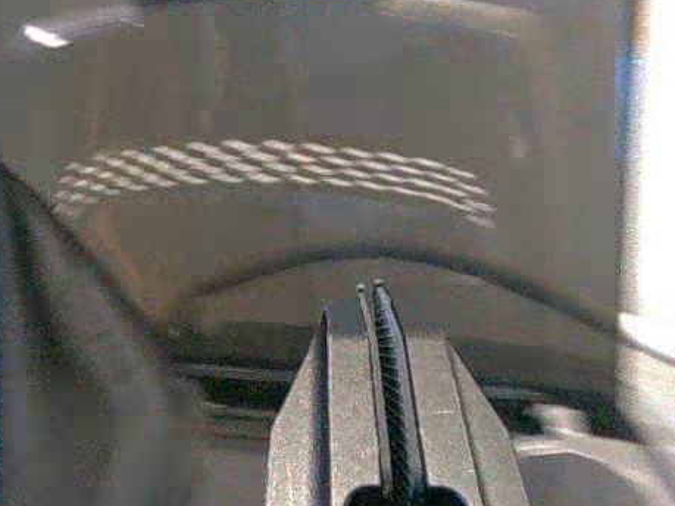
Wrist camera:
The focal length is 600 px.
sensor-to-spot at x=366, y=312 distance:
3.9 inches
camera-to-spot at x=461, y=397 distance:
3.2 inches
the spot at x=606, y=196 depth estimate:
12.2 inches
